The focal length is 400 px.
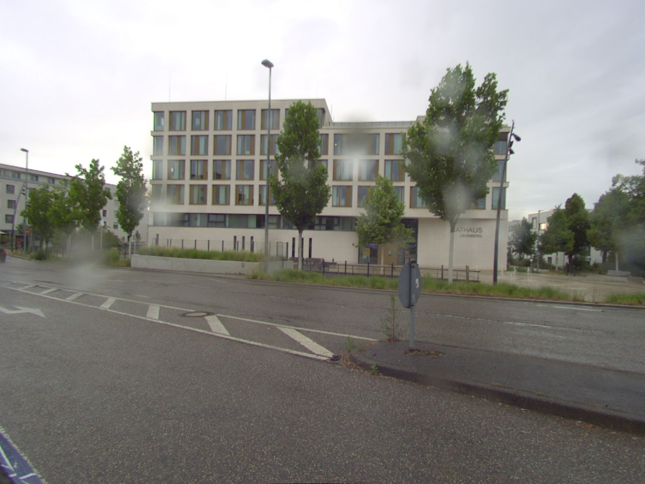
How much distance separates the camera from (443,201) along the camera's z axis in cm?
1560

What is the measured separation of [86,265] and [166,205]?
28438 mm

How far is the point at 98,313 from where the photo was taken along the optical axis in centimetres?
882

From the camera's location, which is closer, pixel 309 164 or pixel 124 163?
pixel 309 164

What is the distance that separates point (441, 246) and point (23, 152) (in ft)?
152

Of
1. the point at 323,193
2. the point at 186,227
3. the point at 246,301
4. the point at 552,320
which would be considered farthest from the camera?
the point at 186,227

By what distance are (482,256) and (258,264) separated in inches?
1512

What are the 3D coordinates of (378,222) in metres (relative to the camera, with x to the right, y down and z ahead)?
(3.88, -1.29, 28.09)

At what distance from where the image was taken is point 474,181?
1440cm

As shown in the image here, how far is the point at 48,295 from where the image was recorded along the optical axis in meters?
12.2

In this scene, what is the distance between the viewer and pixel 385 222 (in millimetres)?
27269

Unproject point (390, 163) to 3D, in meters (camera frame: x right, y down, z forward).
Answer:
(8.58, -9.67, 50.99)

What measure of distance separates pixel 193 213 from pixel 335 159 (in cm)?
2026

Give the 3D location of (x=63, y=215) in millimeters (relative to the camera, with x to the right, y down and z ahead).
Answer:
(-20677, -2039, 31705)

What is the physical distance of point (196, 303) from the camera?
34.2 feet

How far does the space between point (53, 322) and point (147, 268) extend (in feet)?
53.2

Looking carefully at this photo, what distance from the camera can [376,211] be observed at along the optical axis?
2859 centimetres

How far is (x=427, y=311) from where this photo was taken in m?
9.48

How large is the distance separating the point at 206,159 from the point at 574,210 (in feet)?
208

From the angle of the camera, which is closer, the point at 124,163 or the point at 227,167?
the point at 124,163

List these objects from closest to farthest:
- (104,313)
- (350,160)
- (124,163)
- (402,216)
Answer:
(104,313)
(124,163)
(402,216)
(350,160)

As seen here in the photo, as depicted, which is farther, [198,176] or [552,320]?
[198,176]

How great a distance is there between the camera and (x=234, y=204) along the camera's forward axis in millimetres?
53280
